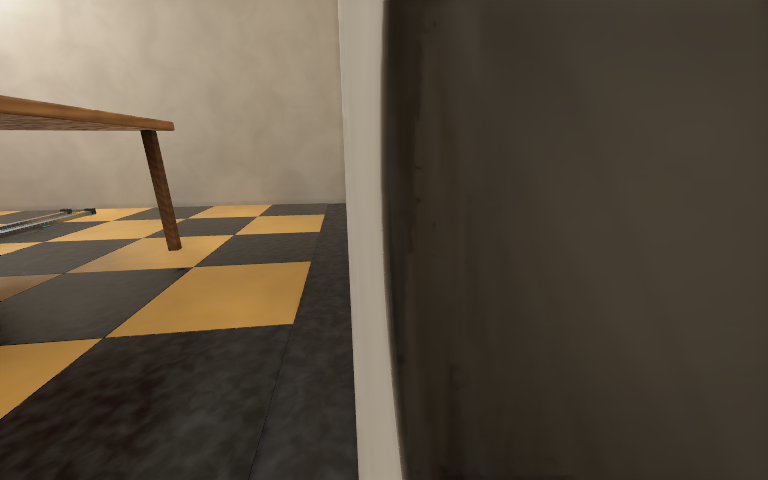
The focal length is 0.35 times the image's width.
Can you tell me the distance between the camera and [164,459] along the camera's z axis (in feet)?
1.894

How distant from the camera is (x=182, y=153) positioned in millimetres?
2955

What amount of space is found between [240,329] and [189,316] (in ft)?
0.786

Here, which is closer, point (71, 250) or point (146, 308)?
point (146, 308)

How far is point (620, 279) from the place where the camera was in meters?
0.089

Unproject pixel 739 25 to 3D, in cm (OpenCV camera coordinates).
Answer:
(7.4, -4.4, 6.0)

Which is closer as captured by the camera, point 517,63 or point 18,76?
point 517,63

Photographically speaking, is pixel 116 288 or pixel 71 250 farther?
pixel 71 250

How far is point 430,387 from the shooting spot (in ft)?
1.035

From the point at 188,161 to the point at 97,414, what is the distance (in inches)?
115.21

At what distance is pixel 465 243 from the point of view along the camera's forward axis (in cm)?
20.6

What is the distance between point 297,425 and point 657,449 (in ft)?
2.388

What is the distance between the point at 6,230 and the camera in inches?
82.15

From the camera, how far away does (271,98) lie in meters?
2.913

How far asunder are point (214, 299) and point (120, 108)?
283.2 centimetres

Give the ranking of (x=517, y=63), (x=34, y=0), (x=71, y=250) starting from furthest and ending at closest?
1. (x=34, y=0)
2. (x=71, y=250)
3. (x=517, y=63)

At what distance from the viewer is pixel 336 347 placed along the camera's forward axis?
0.910 m

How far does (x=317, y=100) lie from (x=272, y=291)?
238.4 centimetres

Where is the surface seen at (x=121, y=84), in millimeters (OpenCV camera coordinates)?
(-2446, -1449, 2719)

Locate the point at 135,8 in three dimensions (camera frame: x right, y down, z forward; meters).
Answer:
(-2.188, -2.039, 2.570)

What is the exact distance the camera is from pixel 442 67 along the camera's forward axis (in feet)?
0.778

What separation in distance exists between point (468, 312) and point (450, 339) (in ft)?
0.169

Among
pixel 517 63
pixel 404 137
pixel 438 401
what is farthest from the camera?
pixel 404 137
